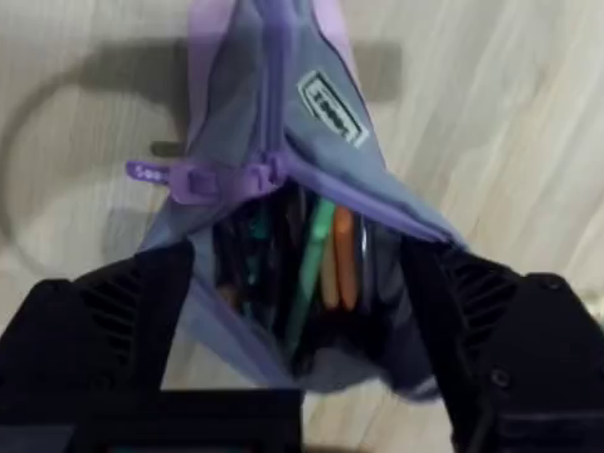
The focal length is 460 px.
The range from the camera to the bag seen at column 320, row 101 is 21.0 centimeters.
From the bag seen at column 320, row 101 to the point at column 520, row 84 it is 13.1 centimeters.
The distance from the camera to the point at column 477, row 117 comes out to 26.8 centimeters.
